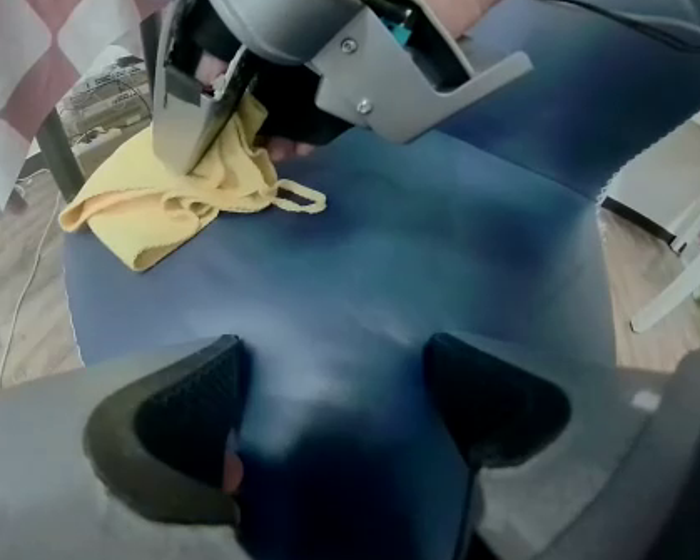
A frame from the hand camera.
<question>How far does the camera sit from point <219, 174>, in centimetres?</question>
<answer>Depth: 12.7 cm.</answer>
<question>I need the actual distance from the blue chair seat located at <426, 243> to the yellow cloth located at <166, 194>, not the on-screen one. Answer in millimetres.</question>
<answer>Approximately 169 mm.</answer>
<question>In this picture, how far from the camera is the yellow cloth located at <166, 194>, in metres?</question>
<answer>0.126 m.</answer>
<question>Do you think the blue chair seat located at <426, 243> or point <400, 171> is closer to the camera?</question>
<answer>Going with the blue chair seat located at <426, 243>.</answer>
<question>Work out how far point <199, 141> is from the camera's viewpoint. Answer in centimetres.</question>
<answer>About 10.3 cm.</answer>
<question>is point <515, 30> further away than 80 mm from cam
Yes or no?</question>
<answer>Yes</answer>
